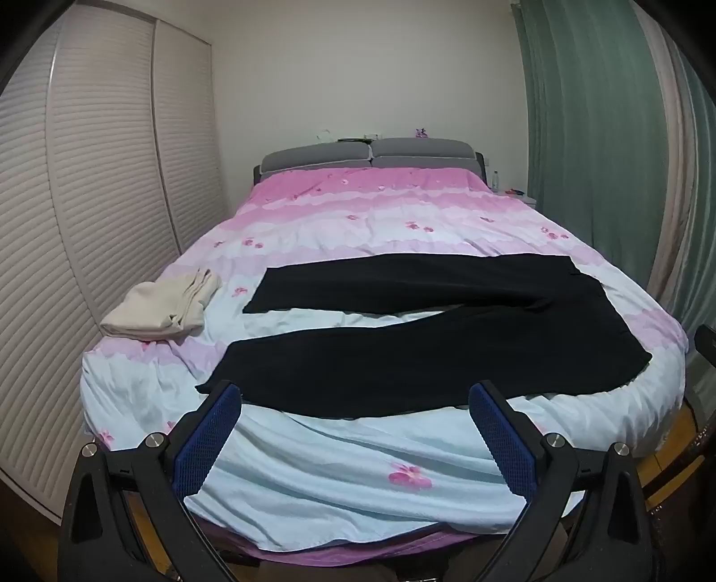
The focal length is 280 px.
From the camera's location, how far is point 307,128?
198.7cm

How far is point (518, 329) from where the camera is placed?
46.8 cm

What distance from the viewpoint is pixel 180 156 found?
4.807 feet

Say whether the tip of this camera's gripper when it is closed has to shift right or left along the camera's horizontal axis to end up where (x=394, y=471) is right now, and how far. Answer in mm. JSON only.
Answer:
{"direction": "right", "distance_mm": 45}

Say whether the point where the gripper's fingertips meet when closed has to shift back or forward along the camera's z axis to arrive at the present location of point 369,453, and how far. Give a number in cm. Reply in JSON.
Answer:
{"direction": "forward", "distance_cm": 15.4}

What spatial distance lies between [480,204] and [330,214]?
69.6 centimetres

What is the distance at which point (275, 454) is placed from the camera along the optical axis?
0.953 ft

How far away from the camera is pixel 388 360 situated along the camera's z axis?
17.58 inches

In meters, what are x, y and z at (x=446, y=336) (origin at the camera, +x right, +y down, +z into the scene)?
(0.169, 0.060, 0.477)

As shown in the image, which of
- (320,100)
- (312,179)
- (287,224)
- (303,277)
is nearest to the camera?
(303,277)

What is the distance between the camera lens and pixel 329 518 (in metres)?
0.234

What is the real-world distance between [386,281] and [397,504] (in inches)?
17.89

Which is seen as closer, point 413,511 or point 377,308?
point 413,511

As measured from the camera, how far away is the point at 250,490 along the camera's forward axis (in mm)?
262

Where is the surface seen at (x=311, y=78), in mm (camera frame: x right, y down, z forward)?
(-361, -1930, 1735)

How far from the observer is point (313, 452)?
284 mm

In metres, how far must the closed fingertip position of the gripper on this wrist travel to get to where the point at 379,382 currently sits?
0.296

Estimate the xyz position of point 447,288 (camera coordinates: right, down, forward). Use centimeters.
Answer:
(20.0, -3.3, 56.0)

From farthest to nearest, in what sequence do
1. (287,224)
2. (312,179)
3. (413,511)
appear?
(312,179) → (287,224) → (413,511)

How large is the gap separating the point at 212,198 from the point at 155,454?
98.05 inches

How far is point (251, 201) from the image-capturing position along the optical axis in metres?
1.472

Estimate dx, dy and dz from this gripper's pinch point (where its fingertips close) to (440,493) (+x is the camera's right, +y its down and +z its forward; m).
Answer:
(0.096, 0.176, 0.110)

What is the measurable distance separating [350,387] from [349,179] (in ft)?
4.757

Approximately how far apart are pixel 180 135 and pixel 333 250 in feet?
5.631

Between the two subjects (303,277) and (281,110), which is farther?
(281,110)

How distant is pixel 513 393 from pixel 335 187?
145.3 centimetres
